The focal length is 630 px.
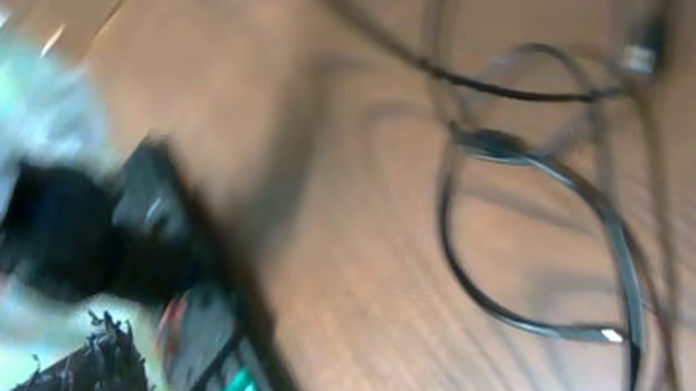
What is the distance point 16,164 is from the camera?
44.1 centimetres

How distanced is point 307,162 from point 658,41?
11.09 inches

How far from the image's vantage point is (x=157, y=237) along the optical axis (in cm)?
52.3

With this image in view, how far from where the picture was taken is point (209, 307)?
483 mm

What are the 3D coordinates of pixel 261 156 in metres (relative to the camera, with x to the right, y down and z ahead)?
(-0.073, -0.035, 0.560)

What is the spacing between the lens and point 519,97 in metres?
0.391

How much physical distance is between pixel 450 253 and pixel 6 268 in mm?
270

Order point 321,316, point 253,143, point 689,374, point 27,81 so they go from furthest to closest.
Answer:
point 27,81
point 253,143
point 321,316
point 689,374

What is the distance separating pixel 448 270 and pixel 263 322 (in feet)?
0.528

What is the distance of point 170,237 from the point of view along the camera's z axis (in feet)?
1.762

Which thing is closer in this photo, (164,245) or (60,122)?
(164,245)

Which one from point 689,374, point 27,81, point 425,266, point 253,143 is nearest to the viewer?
point 689,374

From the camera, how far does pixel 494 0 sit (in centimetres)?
43.7

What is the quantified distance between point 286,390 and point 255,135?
235 mm

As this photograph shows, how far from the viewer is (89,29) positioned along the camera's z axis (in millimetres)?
939

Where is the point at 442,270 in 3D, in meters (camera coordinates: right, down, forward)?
(0.059, 0.046, 0.386)

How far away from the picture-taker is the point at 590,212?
331 mm

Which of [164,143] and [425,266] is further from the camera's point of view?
[164,143]

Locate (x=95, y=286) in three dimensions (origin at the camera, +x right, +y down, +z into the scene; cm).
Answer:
(-17.2, 6.1, 46.8)

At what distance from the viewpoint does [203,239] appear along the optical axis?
0.535m

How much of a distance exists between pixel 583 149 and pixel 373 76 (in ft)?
0.665

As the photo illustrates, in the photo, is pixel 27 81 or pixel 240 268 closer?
pixel 240 268

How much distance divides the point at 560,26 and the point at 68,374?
14.73 inches
